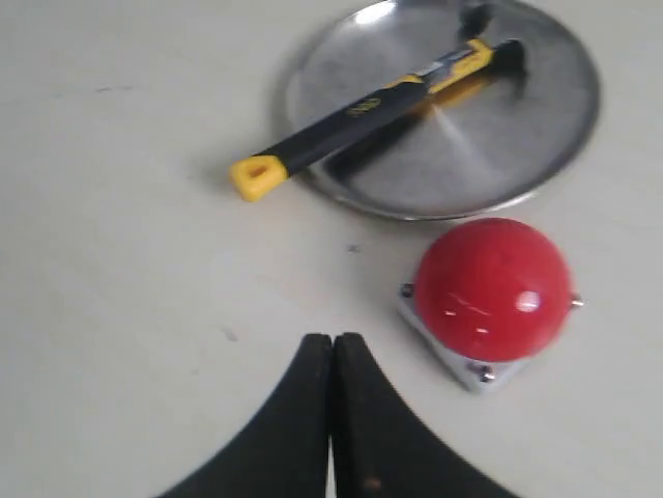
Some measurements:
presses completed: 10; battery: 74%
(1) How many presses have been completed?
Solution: 10 presses
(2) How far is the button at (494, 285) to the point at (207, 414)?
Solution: 20.0 cm
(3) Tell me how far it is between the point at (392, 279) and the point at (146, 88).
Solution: 31.4 cm
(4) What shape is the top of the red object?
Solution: The top of the red object is a rounded dome.
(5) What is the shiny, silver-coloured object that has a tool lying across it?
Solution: A metal plate or pan
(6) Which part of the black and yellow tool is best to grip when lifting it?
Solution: Its long black handle
